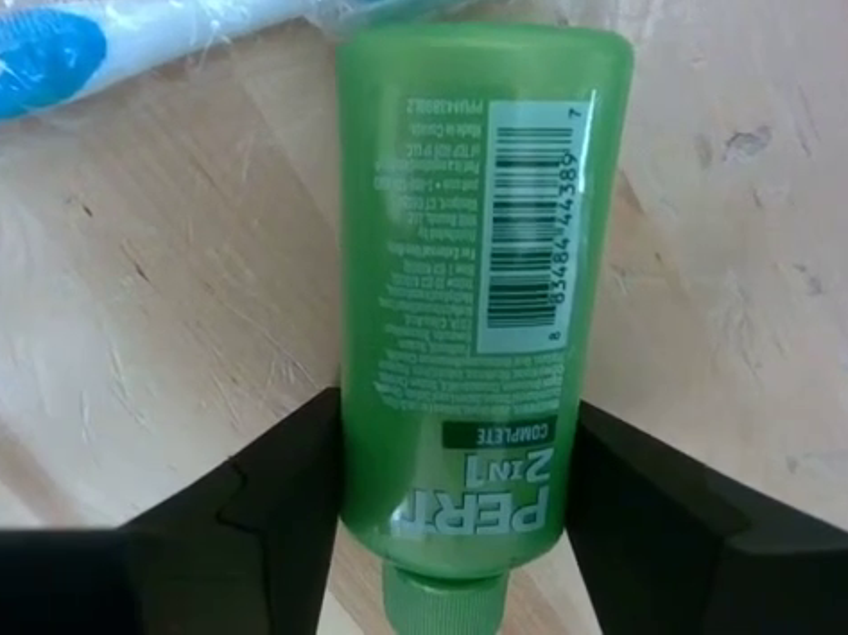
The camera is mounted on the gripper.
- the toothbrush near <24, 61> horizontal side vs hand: left
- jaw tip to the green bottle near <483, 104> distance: 5.9 centimetres
